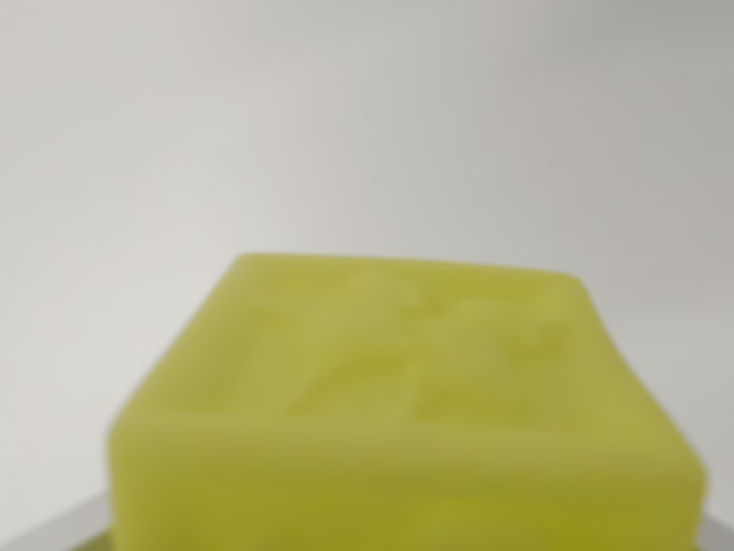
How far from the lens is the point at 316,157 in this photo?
26.8 cm

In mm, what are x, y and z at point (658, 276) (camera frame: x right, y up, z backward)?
(119, -1, -278)

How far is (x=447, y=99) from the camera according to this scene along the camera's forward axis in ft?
0.85

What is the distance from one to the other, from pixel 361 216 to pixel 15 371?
0.529ft

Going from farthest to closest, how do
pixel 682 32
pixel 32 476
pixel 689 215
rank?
pixel 32 476
pixel 689 215
pixel 682 32

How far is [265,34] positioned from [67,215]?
10.6 centimetres

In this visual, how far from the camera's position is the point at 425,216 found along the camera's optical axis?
0.27 meters

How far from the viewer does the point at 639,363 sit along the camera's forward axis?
29.0 centimetres

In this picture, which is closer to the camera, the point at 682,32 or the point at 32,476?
the point at 682,32

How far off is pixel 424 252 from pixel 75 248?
0.457 feet

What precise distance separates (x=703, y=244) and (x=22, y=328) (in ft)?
0.92

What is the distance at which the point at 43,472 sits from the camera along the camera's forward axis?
1.040ft

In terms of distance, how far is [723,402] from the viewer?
0.961 feet

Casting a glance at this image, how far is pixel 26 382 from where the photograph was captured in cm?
30.4

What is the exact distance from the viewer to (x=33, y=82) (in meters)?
0.27

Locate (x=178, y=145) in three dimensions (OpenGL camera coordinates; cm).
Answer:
(-7.2, 5.0, -26.9)

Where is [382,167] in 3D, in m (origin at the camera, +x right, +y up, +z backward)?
(0.006, 0.042, -0.269)

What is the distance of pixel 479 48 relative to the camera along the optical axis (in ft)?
0.83

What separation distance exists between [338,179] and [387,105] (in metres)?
0.03

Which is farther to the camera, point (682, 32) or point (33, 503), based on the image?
point (33, 503)

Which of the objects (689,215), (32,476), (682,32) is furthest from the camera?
(32,476)

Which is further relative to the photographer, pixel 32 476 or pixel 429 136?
pixel 32 476

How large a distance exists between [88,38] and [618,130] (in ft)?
0.66
